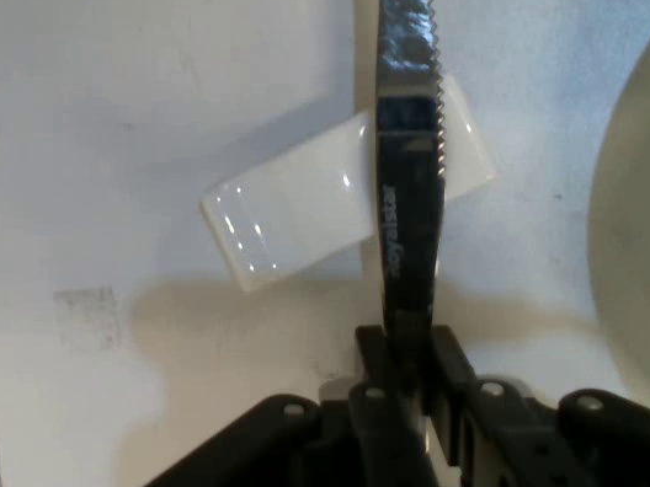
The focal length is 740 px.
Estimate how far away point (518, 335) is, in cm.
20.5
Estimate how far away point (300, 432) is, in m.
0.13
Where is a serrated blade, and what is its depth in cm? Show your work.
Location: (410, 145)
Endpoints: (377, 141), (442, 140)
Apparent size = √((442 - 377)² + (141 - 140)²) = 65 px
Physical size ≈ 1.4 cm
Distance from the camera = focal length × physical size / apparent size = 740 × 1.4 / 65 = 15.9 cm
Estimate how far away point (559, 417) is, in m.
0.14
